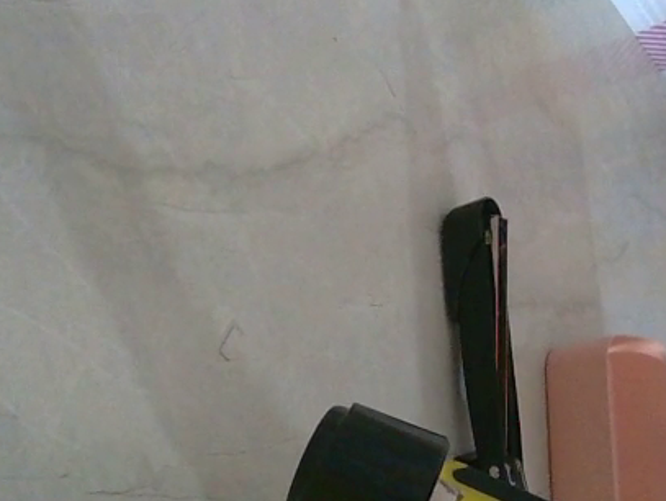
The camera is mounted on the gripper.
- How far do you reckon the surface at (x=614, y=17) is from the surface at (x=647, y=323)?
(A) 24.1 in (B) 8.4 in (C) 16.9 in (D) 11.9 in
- D
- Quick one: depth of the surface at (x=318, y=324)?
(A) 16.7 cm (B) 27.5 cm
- B
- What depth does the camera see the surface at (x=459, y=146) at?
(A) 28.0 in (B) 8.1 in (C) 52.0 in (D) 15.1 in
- D
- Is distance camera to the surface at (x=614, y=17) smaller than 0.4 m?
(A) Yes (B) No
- B
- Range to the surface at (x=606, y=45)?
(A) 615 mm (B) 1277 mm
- A
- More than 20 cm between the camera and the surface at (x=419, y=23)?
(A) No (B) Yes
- B
